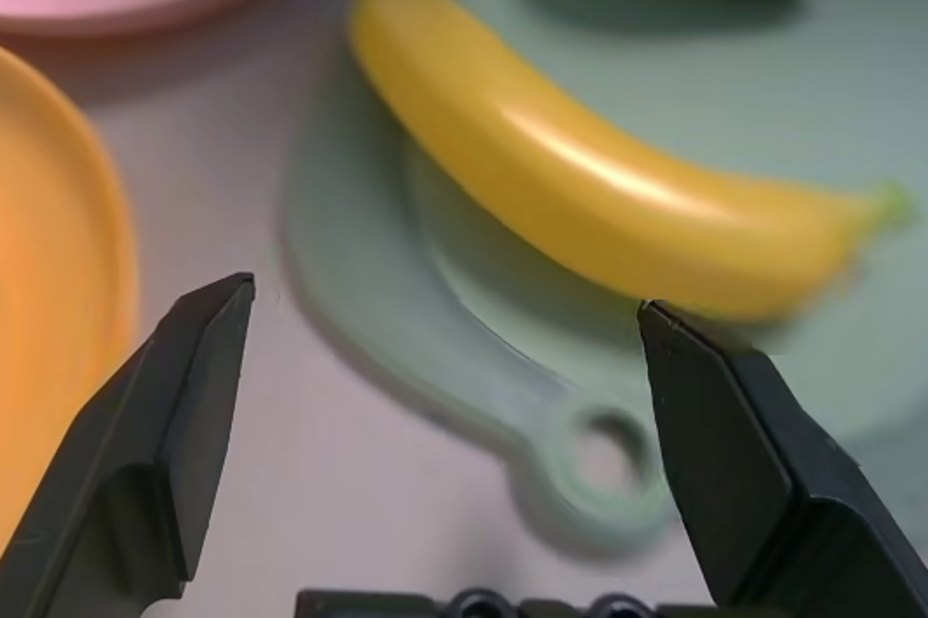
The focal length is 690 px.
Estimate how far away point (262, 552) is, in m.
0.160
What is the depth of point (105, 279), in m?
0.178
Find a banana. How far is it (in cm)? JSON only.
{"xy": [659, 227], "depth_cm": 15.4}
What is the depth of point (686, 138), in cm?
20.7
